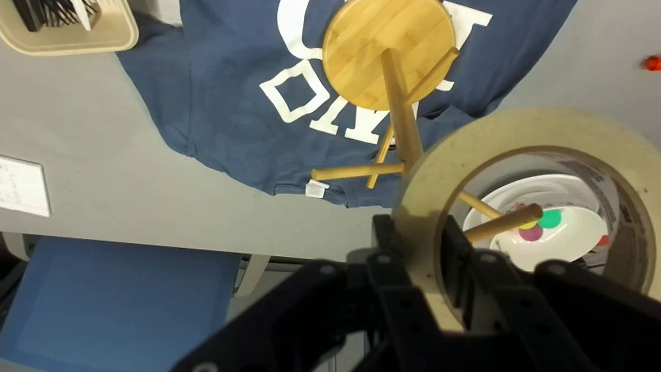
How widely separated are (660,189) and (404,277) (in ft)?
0.322

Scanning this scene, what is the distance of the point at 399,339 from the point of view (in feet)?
0.278

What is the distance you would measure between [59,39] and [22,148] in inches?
10.38

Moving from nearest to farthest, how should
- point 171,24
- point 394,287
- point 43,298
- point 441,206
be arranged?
point 394,287, point 441,206, point 171,24, point 43,298

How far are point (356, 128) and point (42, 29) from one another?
399 mm

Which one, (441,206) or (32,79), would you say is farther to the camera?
(32,79)

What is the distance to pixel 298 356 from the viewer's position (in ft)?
0.347

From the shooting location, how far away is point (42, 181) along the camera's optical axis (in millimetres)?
686

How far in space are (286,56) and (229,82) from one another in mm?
89

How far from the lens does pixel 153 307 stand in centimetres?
98.8

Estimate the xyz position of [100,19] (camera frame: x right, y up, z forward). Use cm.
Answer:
(-26.7, 19.3, 47.3)

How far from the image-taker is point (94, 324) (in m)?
0.941

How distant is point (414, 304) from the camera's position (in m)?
0.097

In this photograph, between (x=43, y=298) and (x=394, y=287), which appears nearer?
(x=394, y=287)

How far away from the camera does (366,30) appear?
18.90 inches

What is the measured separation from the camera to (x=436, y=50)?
493 millimetres

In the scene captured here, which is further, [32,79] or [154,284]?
[154,284]

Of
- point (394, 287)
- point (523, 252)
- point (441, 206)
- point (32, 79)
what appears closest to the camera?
point (394, 287)

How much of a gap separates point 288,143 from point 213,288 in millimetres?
604

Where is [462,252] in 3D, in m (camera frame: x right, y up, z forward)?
(0.044, -0.022, 0.134)

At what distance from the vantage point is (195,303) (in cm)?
102.3

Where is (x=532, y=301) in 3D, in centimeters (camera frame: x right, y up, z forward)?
(4.9, -2.8, 9.7)

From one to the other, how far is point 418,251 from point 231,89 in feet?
1.503
